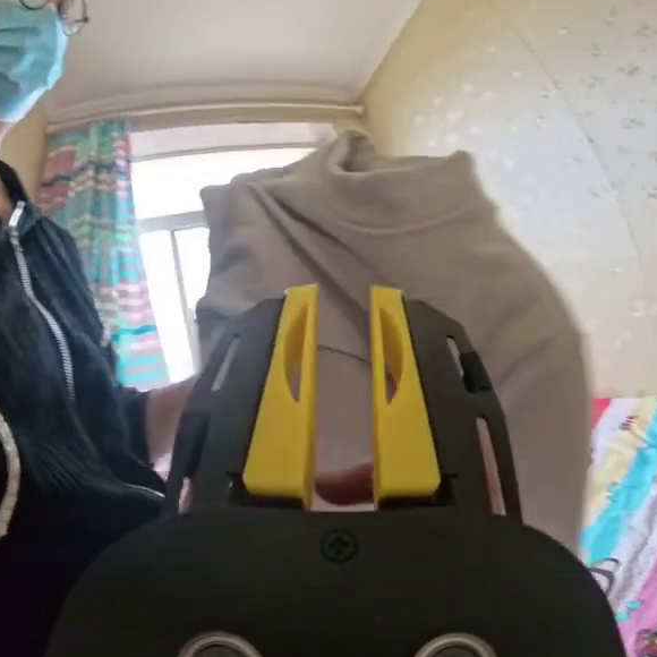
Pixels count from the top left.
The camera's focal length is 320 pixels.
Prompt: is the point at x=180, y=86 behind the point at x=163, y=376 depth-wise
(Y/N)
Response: Y

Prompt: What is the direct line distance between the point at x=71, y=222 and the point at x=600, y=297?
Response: 2.86 metres

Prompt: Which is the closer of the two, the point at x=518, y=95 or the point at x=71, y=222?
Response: the point at x=518, y=95

